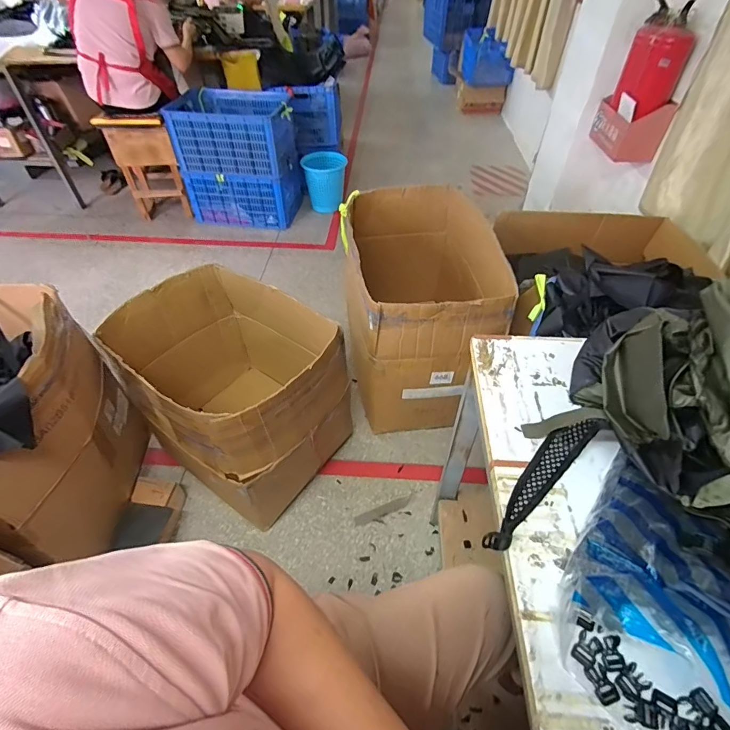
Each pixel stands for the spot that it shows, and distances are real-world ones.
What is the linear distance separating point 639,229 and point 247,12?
2.238m

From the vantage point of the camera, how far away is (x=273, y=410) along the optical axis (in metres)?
0.978

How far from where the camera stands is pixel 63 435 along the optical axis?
840mm

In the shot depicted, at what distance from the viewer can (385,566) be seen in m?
1.174

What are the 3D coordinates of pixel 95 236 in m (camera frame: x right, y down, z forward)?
(-1.501, -0.716, 2.276)

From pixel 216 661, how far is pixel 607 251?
5.311 ft

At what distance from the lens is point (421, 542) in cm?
122.0

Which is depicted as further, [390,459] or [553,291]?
[390,459]

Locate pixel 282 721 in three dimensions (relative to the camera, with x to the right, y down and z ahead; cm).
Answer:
(-6.1, 26.2, 30.1)

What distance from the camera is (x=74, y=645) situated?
0.156 metres

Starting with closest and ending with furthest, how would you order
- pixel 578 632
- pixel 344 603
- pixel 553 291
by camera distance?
pixel 578 632, pixel 344 603, pixel 553 291

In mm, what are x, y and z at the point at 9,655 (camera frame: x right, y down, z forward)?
(-124, 101, 142)

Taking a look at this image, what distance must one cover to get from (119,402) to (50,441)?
0.311m

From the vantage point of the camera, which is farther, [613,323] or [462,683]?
[613,323]

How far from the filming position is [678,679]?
1.350ft

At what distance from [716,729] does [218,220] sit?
103.82 inches

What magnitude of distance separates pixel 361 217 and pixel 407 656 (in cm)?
140.1

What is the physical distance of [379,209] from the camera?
1.545 meters

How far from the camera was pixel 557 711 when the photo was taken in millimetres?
399

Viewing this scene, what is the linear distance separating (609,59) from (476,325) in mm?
1290

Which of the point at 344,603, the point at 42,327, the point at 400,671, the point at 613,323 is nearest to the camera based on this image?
the point at 400,671

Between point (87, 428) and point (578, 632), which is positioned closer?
point (578, 632)

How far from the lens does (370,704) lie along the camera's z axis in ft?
1.026
